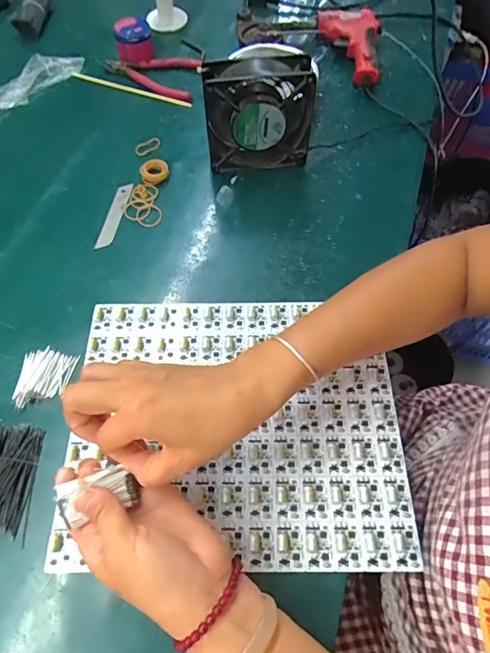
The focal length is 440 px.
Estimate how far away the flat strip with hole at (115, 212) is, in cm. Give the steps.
Opposite edges: (126, 184), (101, 248)
True span across the view: about 8.2 cm
Span in pixels = sqrt((126 - 101)^2 + (248 - 184)^2) = 69 px
Depth = focal length * true span / span in pixels = 440 * 8.2 / 69 = 52.3 cm
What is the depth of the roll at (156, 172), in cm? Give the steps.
Opposite edges: (139, 172), (169, 172)
True span across the view: about 3.8 cm
Span in pixels = 169 - 139 = 30 px
Depth = focal length * true span / span in pixels = 440 * 3.8 / 30 = 55.7 cm
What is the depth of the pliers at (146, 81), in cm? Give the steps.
Opposite edges: (105, 62), (192, 103)
True span across the view: about 13.6 cm
Span in pixels = sqrt((192 - 105)^2 + (103 - 62)^2) = 96 px
Depth = focal length * true span / span in pixels = 440 * 13.6 / 96 = 62.3 cm
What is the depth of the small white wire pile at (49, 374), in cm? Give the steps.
Opposite edges: (39, 349), (21, 409)
True span across the view: about 5.9 cm
Span in pixels = sqrt((39 - 21)^2 + (409 - 349)^2) = 63 px
Depth = focal length * true span / span in pixels = 440 * 5.9 / 63 = 41.2 cm
